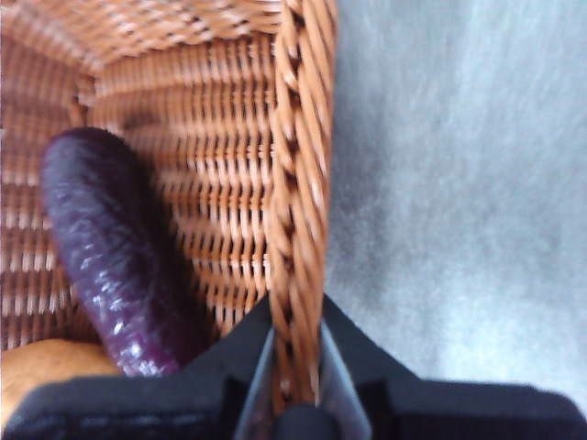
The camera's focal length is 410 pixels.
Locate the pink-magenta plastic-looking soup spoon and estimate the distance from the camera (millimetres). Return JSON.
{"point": null, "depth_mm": null}

What depth does the camera see pixel (23, 102) at in millimetres? Return JSON.
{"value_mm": 196}

What's the length of the vector from the eggplant at (110, 257) to pixel (384, 373) in millimetres? Return JSON.
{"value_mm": 112}

